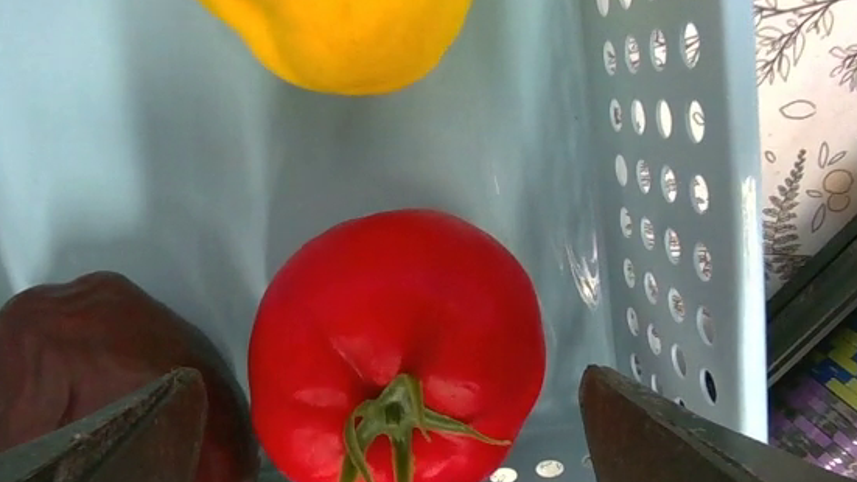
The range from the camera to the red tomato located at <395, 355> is 0.16 meters.
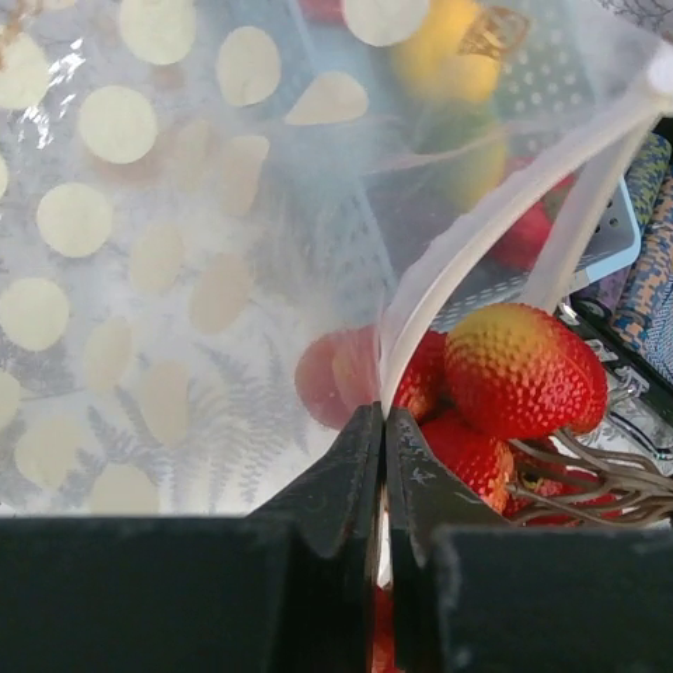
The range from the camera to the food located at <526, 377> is 0.15 meters.
